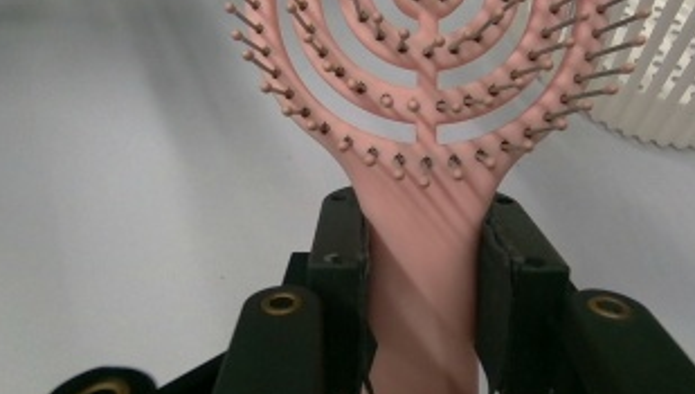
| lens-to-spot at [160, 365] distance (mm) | 190 |
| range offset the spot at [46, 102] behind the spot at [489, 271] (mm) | 194 |
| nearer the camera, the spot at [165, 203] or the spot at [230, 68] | spot at [165, 203] |
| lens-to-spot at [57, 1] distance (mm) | 321 |
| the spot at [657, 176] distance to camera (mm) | 201 |
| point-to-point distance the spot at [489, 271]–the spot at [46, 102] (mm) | 277 |
